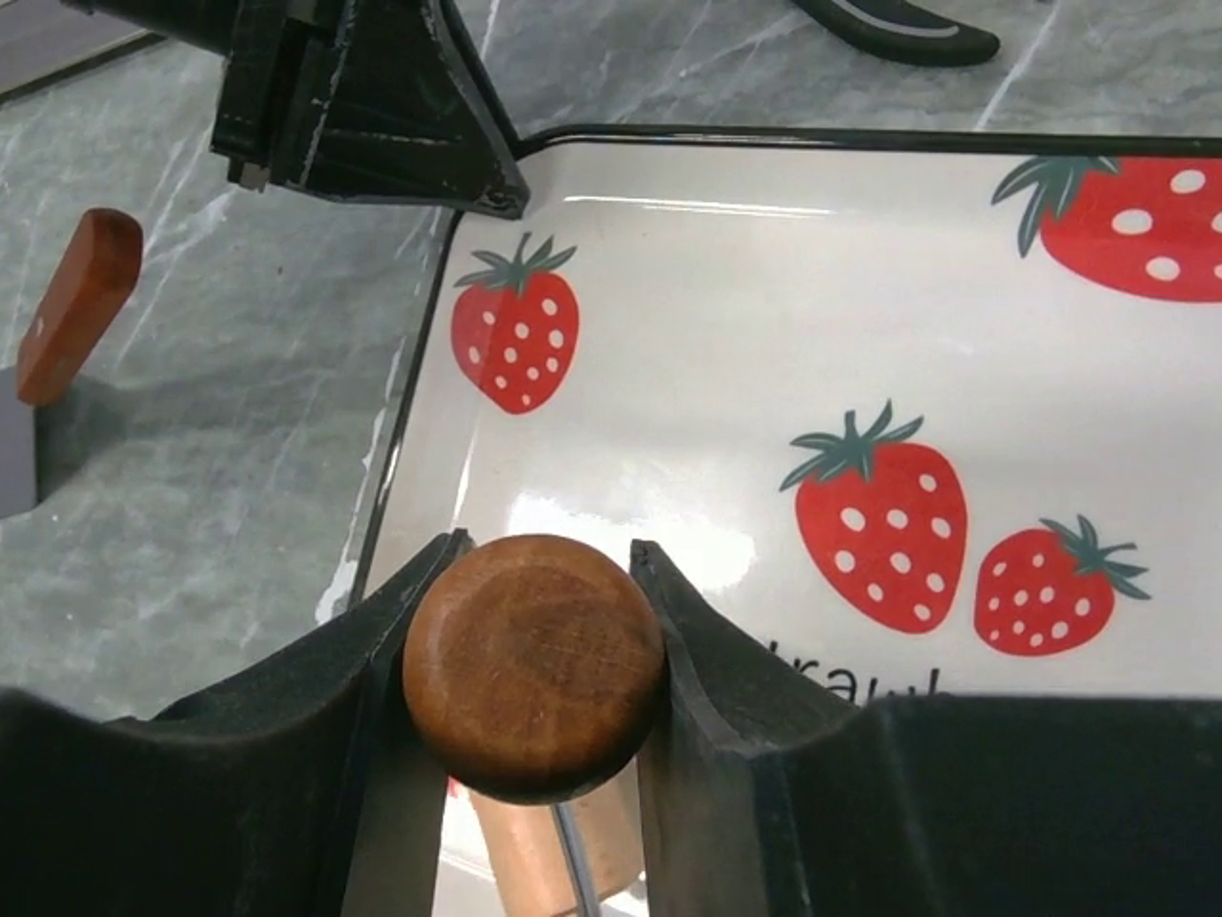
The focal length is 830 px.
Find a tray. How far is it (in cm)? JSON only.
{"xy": [949, 373], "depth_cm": 24.0}
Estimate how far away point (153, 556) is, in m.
0.330
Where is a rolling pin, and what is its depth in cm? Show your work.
Location: (533, 654)
Edges: (447, 768), (664, 663)
Size in pixels = √((664 - 447)² + (768 - 663)²) = 241 px
Real size ≈ 2.7 cm
Distance from the camera = focal length × real size / size in pixels = 830 × 2.7 / 241 = 9.3 cm
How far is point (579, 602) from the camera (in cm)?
9.7
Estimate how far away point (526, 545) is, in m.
0.103
